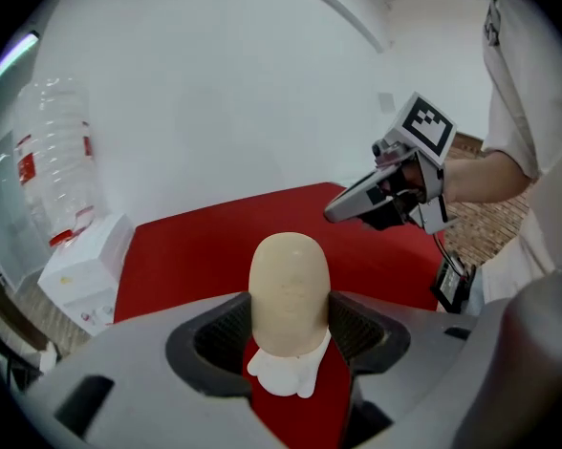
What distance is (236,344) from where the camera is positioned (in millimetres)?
71

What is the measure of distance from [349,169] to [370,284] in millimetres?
1098

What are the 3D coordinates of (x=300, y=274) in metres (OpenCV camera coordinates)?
(0.012, 0.030, 0.084)

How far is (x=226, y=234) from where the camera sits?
1.444 ft

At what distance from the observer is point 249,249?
1.261ft

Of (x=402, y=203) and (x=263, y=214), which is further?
(x=263, y=214)

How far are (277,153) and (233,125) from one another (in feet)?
0.834

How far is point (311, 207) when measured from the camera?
602 millimetres

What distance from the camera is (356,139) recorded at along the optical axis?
979mm

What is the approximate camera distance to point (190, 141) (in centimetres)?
45.8

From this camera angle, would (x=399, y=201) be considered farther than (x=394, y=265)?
No

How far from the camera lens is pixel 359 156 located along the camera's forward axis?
3.630 ft

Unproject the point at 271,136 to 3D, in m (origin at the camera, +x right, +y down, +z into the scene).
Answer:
(-0.047, -0.423, 0.626)

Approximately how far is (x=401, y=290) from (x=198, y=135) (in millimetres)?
791

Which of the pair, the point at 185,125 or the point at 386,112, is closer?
the point at 185,125

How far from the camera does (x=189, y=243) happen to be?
0.398 m

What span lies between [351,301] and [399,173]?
0.485 feet
